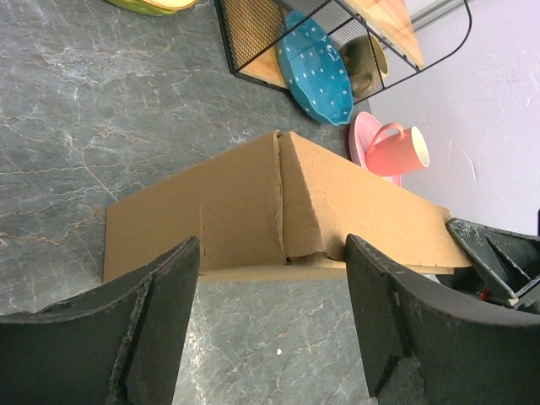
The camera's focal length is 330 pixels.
Sideways, where's the box at (x=272, y=207) compared to the fingertips? In mm, please. Roughly is fine. Answer in JSON. Count right as positive.
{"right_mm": 1}

Depth estimate for the box at (x=272, y=207), please. In mm, please. Roughly is fine. Answer in JSON.
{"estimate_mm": 146}

